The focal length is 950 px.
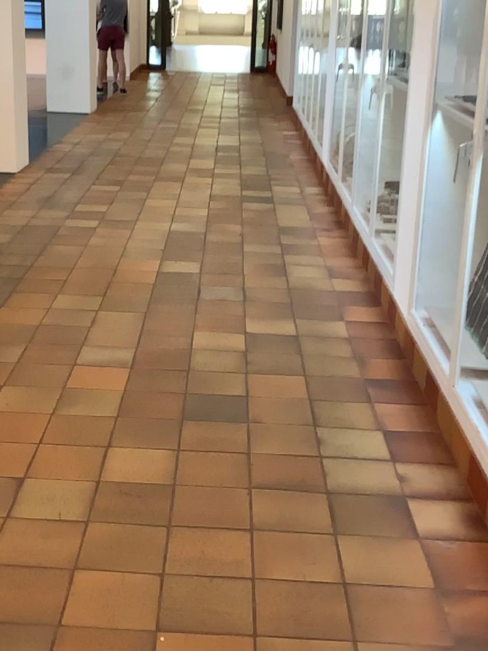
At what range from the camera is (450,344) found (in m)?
3.72

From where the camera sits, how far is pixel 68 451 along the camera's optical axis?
3.38m

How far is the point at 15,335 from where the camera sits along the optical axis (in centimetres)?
434

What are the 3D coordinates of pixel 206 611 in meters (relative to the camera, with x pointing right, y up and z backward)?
(-0.10, -0.75, -2.58)

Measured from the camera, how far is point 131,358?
4.19 meters

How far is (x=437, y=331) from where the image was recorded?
392 cm

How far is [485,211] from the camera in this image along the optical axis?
333cm

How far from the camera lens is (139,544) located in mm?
2853

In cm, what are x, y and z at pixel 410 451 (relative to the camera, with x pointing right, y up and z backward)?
(59, -44, -351)

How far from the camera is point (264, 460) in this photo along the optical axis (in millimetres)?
3393

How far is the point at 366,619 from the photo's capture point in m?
2.59

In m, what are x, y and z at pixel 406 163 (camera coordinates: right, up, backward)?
(0.79, 0.79, -4.61)
